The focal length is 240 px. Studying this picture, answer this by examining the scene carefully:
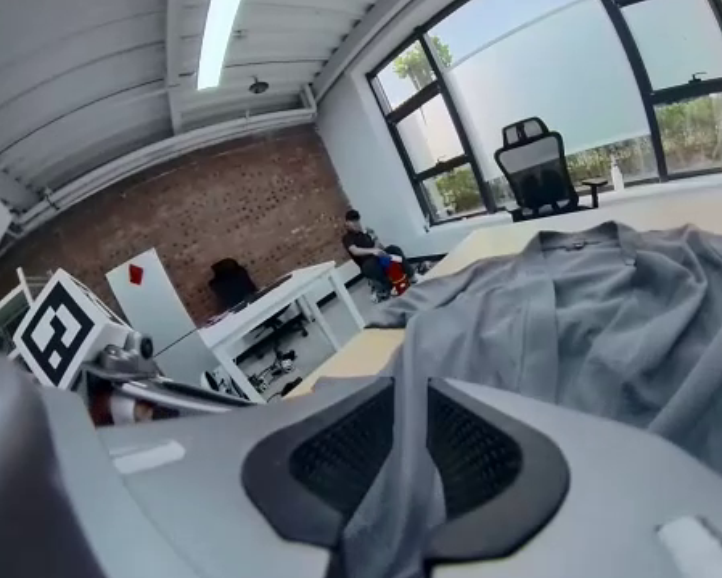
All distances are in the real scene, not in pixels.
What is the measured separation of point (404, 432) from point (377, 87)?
3.364 metres

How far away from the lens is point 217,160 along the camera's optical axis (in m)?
2.598

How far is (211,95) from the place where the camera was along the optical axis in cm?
202.4

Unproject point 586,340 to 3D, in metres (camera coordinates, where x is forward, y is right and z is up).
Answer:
(0.175, 0.217, -0.059)

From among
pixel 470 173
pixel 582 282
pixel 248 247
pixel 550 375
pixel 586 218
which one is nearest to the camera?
pixel 550 375

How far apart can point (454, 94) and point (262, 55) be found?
1.974 meters

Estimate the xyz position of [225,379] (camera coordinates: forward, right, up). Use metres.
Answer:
(1.747, -1.025, -0.679)

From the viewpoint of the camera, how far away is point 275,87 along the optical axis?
242.0 centimetres

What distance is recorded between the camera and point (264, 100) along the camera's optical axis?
102.41 inches

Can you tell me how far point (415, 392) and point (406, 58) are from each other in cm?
313.4

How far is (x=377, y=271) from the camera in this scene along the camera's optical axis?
7.822 ft

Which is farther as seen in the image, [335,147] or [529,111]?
[335,147]

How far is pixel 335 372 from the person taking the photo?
39.4 cm

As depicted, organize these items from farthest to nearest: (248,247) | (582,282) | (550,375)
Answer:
(248,247) > (582,282) > (550,375)

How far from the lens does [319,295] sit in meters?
3.347

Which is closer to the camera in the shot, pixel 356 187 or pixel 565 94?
pixel 565 94

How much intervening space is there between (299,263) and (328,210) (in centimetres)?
86.6

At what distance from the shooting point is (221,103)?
225.2 cm

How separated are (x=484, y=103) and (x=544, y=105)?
568 millimetres

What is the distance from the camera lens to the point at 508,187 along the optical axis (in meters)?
1.961

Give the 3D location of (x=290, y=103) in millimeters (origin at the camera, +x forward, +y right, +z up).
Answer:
(2909, -1129, 2574)

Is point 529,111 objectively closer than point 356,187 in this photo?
Yes

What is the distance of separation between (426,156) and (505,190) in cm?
101.2
